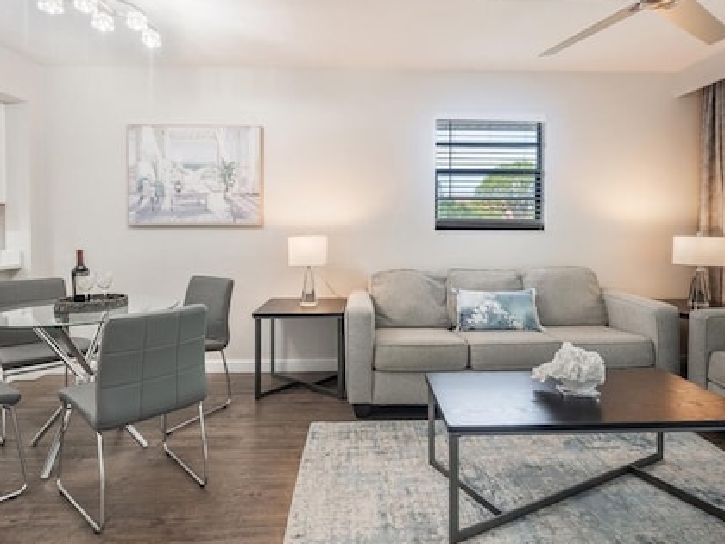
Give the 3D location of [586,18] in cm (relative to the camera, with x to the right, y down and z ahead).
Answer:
(134, -152, 270)

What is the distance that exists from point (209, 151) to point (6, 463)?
7.79 ft

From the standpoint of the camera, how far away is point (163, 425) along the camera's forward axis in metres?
2.75

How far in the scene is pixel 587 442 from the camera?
2588 millimetres

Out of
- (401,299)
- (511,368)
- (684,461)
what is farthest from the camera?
(401,299)

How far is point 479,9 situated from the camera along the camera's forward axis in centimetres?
262

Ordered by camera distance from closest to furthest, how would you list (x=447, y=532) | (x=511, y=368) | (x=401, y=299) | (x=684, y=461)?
(x=447, y=532) → (x=684, y=461) → (x=511, y=368) → (x=401, y=299)

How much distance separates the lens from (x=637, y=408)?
186 centimetres

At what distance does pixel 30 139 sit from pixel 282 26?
2.20m

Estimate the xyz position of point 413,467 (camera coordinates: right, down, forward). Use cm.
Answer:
(25, 95, 236)

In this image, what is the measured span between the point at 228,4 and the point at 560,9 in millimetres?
1884

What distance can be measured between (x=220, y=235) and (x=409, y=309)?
1.65 meters

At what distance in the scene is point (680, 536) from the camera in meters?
1.81

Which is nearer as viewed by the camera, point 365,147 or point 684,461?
point 684,461

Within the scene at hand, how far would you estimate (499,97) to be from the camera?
3753mm

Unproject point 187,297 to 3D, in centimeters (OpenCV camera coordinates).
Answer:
(-121, 17, 333)

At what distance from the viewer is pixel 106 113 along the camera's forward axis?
3.76m

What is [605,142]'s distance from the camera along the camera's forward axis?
377cm

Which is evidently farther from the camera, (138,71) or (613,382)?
(138,71)

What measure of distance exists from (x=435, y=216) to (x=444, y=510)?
235 cm

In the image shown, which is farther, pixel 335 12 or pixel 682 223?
pixel 682 223

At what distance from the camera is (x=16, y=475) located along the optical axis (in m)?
2.36

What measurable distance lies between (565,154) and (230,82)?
277 cm
